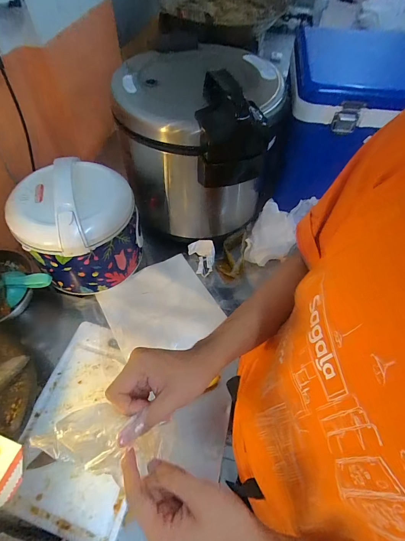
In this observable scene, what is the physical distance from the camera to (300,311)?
0.339 meters

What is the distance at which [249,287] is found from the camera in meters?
0.786

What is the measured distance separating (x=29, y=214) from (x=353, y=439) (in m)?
0.635

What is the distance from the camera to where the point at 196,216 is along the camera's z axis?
756 millimetres

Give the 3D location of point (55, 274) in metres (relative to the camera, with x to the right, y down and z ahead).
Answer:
(-0.324, 0.008, 0.659)

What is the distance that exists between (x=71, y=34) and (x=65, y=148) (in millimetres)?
423

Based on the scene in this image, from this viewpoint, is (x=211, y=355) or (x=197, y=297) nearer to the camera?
(x=211, y=355)

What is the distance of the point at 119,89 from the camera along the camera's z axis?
0.663 metres

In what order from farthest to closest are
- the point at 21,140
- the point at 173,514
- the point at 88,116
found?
the point at 88,116 → the point at 21,140 → the point at 173,514

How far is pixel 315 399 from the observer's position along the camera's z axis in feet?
0.878

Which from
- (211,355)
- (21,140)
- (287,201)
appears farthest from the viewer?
(21,140)

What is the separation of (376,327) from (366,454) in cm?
8.7

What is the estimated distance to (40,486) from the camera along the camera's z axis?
53.0 centimetres

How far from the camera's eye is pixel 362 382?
21.6 cm

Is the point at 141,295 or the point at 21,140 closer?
the point at 141,295

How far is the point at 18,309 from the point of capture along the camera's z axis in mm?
673

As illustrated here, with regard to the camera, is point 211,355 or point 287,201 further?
point 287,201

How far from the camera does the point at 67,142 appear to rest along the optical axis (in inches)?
47.97

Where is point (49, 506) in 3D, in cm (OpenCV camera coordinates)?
(-26.8, 41.3, 52.2)

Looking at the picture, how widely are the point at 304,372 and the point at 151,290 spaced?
537mm

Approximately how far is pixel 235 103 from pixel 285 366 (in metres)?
0.446

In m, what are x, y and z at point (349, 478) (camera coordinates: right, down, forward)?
(0.108, 0.153, 0.219)

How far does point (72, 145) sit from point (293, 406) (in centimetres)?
131.7
